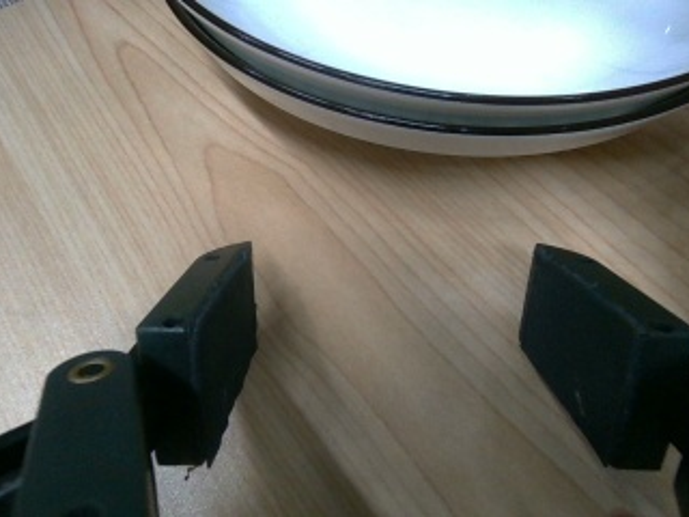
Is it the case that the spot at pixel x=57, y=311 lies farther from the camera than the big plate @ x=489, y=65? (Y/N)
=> N
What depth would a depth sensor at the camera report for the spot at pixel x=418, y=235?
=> About 4.7 inches
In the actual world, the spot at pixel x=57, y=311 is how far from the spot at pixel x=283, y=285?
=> About 2.1 inches
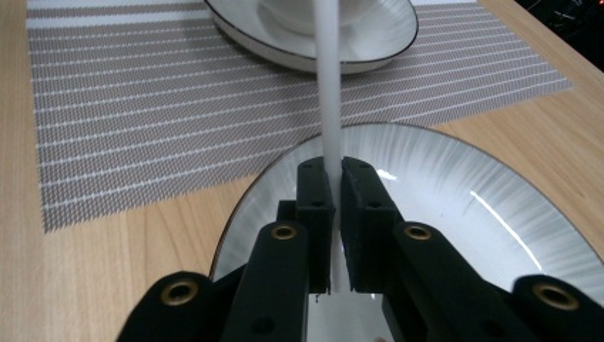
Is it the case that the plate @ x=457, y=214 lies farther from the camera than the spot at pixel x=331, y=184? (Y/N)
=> Y
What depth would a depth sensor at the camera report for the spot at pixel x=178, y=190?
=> About 6.5 inches
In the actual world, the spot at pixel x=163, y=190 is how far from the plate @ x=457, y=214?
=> About 6.3 inches
